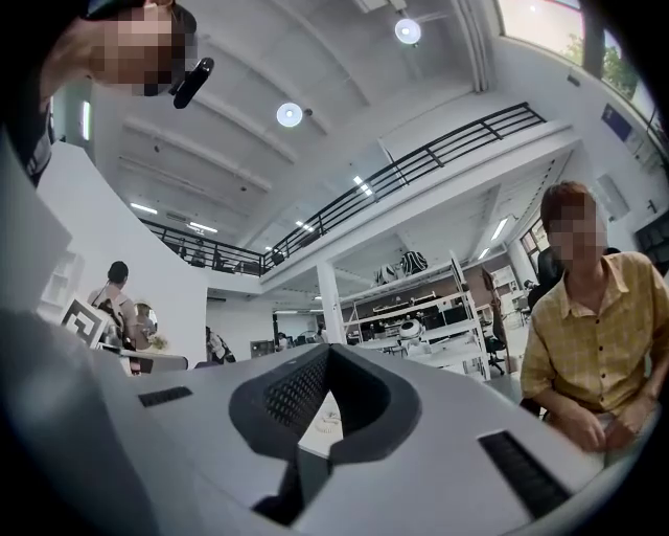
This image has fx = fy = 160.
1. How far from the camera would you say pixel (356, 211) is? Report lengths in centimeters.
301.1 centimeters
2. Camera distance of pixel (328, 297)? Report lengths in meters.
2.731 meters
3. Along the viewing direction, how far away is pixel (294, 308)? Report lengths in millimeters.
5972 millimeters
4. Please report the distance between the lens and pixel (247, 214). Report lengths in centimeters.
639.1 centimeters
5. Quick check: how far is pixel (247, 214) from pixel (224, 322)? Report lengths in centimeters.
470.7 centimeters
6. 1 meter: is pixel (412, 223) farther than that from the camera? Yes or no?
Yes
